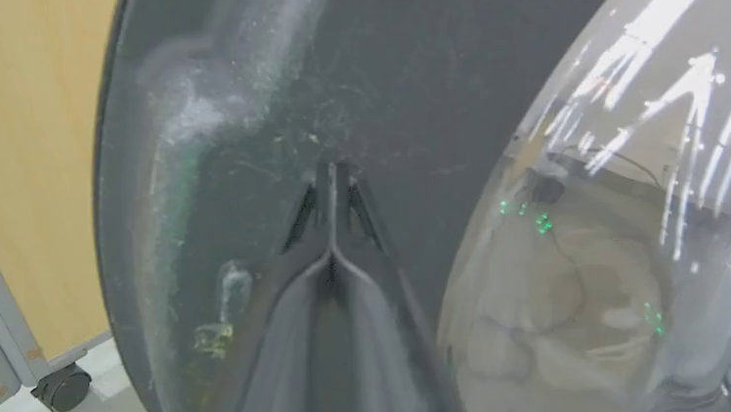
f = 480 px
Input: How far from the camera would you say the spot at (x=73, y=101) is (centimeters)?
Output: 58.0 centimeters.
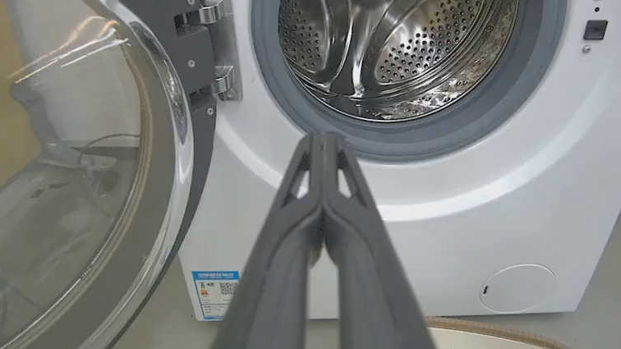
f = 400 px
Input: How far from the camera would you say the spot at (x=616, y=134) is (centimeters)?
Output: 45.1 centimeters.
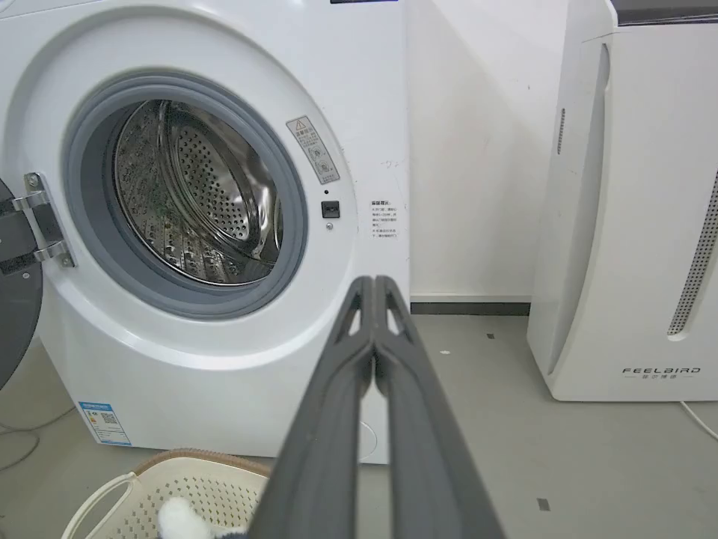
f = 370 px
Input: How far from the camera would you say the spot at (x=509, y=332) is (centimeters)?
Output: 98.5 centimeters.
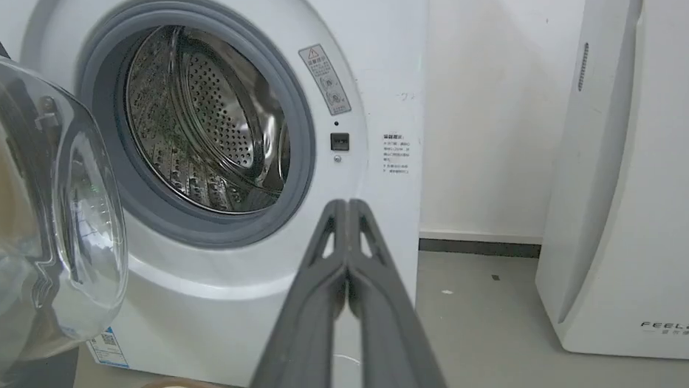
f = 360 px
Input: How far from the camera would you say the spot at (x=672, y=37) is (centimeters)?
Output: 43.7 centimeters.
